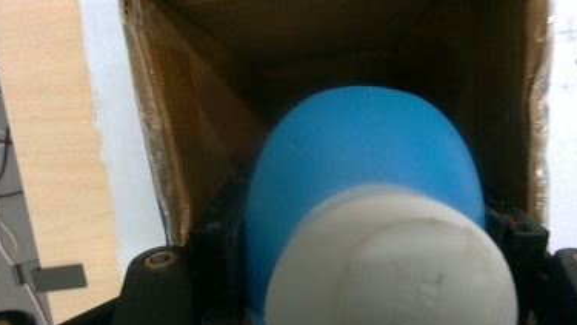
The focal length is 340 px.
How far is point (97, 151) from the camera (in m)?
0.267
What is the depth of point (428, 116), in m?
0.080
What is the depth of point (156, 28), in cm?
8.6
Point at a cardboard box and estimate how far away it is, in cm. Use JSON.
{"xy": [463, 65], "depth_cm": 11.2}
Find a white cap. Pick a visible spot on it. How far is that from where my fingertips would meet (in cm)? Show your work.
Where the fingertips would meet: pixel (347, 195), depth: about 11.4 cm
White cap: pixel (391, 284), depth: about 5.3 cm
Ahead = object depth - fingertip depth = 5.3 - 11.4 = -6.1 cm
Right of the fingertips: about 0.2 cm
Down from the fingertips: about 1.0 cm
Distance = sqrt(ahead^2 + right^2 + down^2) = sqrt((-6.1)^2 + 0.2^2 + 1.0^2) = 6.2 cm
